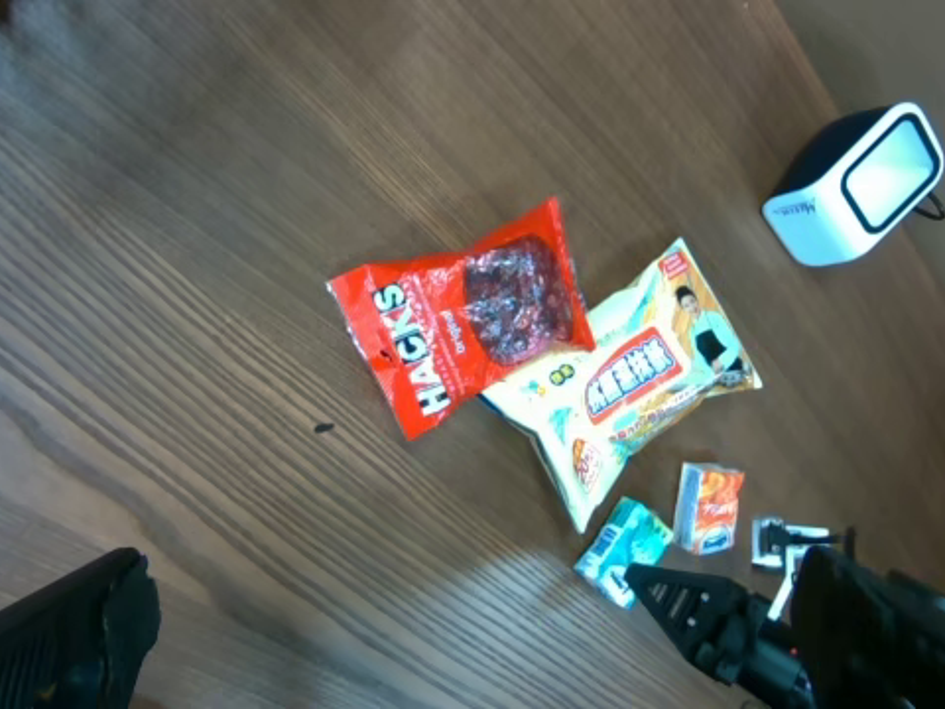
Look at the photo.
Q1. Relative to my gripper, is the yellow wipes pack on the left or the right?
A1. Right

Q2. how far left-right is the red packet located at column 459, row 314 relative to the hand
A2. Left: 1.1cm

Q3. How far is the yellow wipes pack beyond where the jaws currently end, along the gripper axis?
A3. About 33.8cm

Q4. How far must the end effector move forward until its tips are level with the red packet located at column 459, row 314?
A4. About 30.9cm

